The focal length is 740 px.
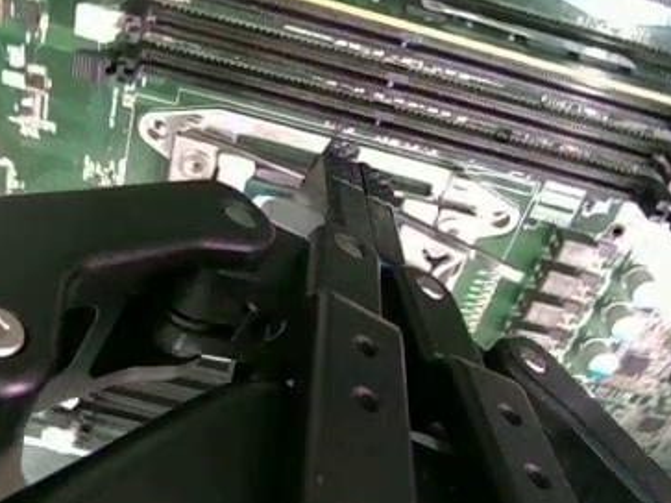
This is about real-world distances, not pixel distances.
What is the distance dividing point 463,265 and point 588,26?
6.9cm

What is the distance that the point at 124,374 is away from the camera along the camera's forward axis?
101mm

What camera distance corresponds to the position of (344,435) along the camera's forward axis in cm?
7.5

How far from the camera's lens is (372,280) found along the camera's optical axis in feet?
0.373

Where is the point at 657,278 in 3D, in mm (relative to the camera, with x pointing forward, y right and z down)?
(203, 86, 7)

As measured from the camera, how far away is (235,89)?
17.8 centimetres

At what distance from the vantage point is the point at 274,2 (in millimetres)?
166

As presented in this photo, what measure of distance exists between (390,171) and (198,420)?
124 millimetres

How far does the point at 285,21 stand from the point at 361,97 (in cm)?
2.7

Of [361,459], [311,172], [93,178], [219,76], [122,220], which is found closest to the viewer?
[361,459]

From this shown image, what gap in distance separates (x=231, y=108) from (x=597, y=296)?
11.6 centimetres

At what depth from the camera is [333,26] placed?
0.170 meters

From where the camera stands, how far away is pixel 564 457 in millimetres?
107

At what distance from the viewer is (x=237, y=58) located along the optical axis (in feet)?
0.580

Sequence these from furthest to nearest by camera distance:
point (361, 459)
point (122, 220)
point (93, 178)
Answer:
point (93, 178) → point (122, 220) → point (361, 459)

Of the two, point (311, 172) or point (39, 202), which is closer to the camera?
point (39, 202)

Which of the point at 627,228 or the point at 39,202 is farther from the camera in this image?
the point at 627,228

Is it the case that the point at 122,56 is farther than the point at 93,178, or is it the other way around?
the point at 93,178

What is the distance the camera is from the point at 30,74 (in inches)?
7.08

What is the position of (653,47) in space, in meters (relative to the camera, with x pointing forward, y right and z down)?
(0.176, 0.074, -0.048)

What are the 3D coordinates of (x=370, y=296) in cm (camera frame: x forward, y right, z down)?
(10.8, 0.5, 0.7)

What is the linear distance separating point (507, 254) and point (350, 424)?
0.455 feet

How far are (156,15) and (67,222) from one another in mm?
95
